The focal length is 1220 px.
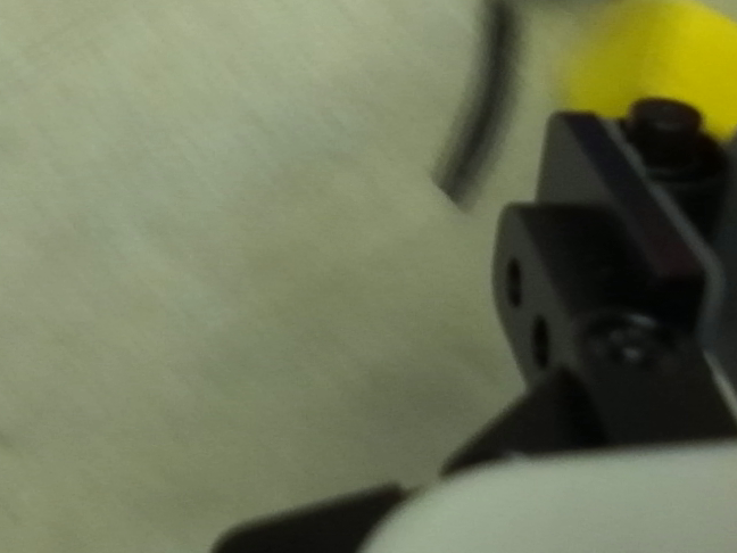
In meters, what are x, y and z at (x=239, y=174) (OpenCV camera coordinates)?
(-0.035, -0.027, 0.325)

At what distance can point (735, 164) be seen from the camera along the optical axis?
0.510ft

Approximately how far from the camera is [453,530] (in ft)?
0.264

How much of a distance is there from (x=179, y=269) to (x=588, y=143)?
20.4 cm

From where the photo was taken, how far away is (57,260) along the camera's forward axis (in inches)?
12.90

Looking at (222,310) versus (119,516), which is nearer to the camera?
(222,310)

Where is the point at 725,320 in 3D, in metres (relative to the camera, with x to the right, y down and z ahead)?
(0.040, 0.005, 0.150)

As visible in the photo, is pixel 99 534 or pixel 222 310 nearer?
pixel 222 310

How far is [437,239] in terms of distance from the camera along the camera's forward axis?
1.150ft

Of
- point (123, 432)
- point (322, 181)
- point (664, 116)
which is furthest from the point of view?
point (123, 432)

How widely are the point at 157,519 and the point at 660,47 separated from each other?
213 mm

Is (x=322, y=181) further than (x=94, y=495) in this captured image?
No

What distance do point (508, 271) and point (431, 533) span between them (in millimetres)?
86

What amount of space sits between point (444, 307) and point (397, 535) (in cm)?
28.5

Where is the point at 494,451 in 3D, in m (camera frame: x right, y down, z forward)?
(0.010, 0.014, 0.101)

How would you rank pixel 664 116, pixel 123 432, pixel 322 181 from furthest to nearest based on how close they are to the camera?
1. pixel 123 432
2. pixel 322 181
3. pixel 664 116

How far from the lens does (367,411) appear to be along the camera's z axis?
1.256 feet

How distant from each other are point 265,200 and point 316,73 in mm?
40

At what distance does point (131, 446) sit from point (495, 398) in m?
0.113

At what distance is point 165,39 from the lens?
0.976 ft

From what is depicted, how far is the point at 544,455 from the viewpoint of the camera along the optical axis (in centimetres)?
9.8

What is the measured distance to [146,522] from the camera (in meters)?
0.392

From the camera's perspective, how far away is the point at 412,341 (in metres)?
0.370
